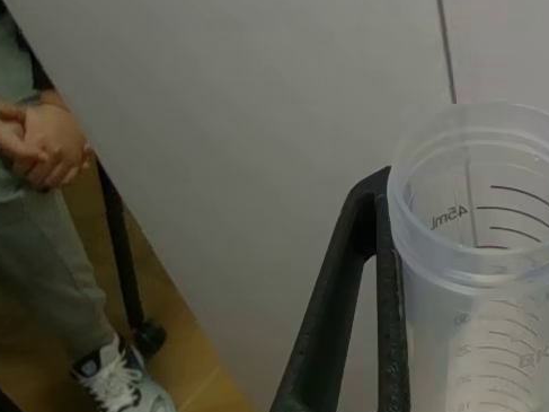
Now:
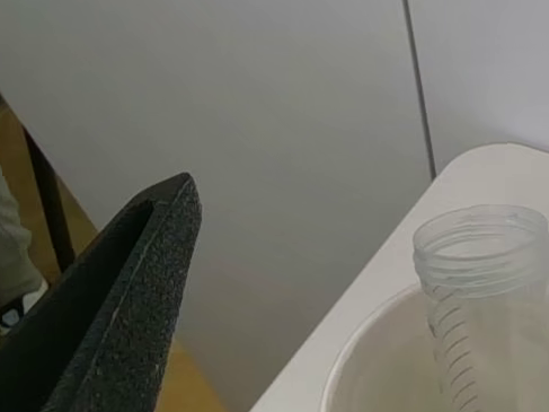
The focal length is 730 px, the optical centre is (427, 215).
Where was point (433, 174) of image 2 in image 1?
hidden
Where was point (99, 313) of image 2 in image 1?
on the gripper
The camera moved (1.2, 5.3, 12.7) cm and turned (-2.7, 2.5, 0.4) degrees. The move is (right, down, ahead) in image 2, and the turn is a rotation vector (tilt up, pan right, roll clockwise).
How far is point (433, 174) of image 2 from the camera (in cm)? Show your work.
Same point in image 1: hidden, so can't triangulate
Estimated depth: about 41.4 cm
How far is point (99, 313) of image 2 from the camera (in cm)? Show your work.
Same point in image 1: it moves with the camera, so can't triangulate
Estimated depth: about 8.8 cm
